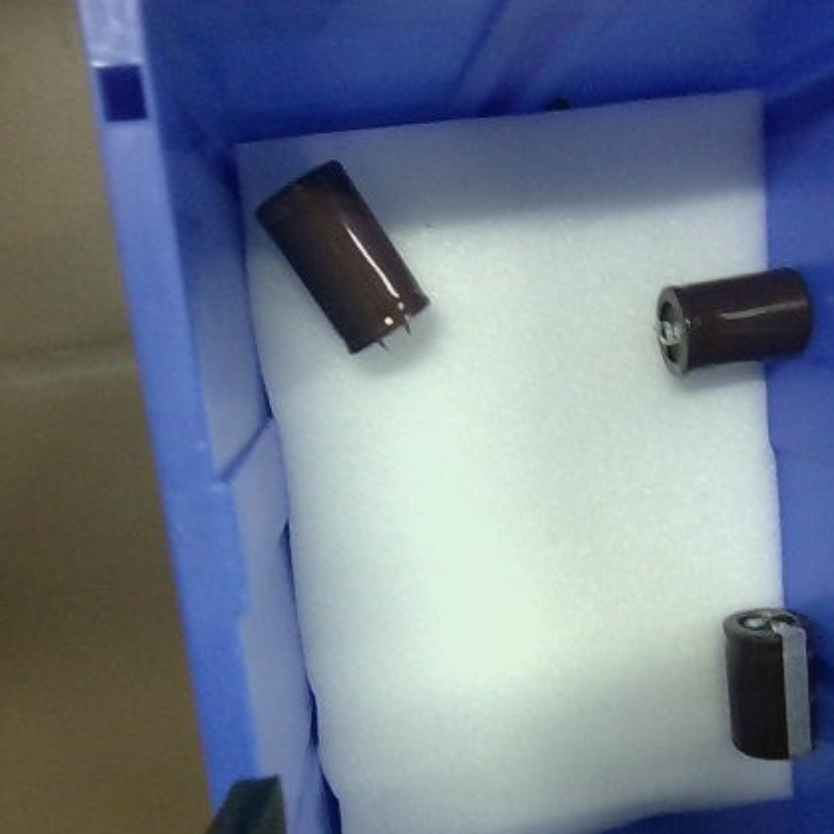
How long is the dark cylinder seen at (x=320, y=222)?
5.3 centimetres
How far into the scene is the dark cylinder seen at (x=320, y=222), counting from the camera?
27.8 centimetres
How wide does the hand have to open to take the dark cylinder seen at (x=320, y=222)?
2.9 centimetres
